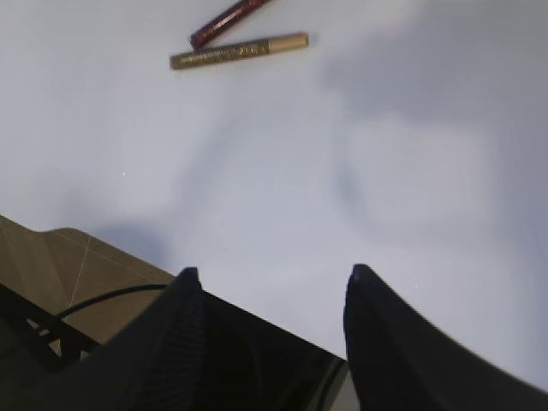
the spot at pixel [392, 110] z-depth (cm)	33.9
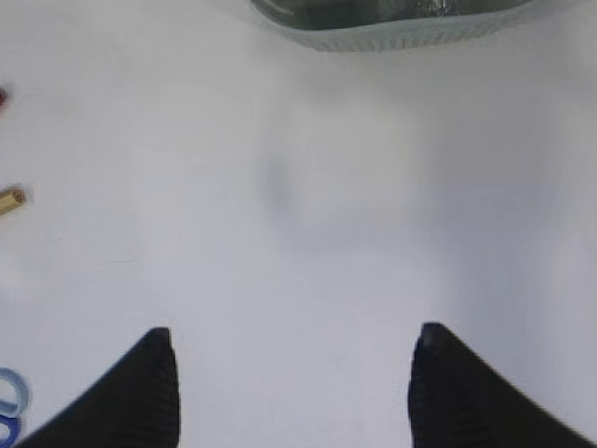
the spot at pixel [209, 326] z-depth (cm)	37.0
